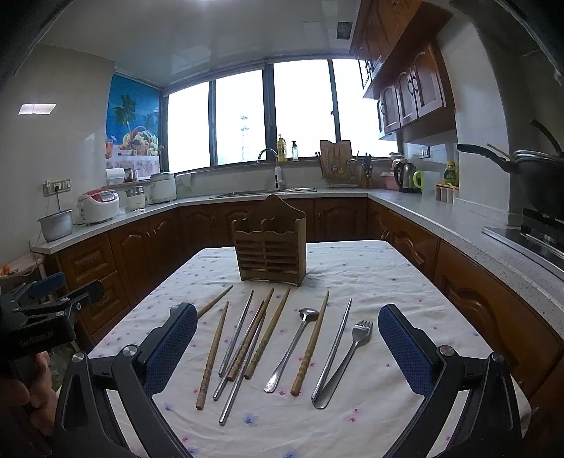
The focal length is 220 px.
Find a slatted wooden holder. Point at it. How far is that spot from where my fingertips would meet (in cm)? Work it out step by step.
Where the fingertips would meet: pixel (287, 301), depth ≈ 12.9 cm
Slatted wooden holder: pixel (269, 239), depth ≈ 44.2 cm
Ahead = object depth − fingertip depth = 44.2 − 12.9 = 31.3 cm
Right of the fingertips ≈ -3.6 cm
Down from the fingertips ≈ -4.1 cm
Distance = √(ahead² + right² + down²) = √(31.3² + (-3.6)² + (-4.1)²) = 31.8 cm
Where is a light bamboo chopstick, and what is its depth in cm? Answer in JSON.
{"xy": [300, 376], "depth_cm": 22.7}
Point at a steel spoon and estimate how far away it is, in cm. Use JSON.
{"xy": [308, 315], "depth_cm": 34.4}
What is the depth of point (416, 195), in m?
1.188
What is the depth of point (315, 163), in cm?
186.4
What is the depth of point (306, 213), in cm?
145.3
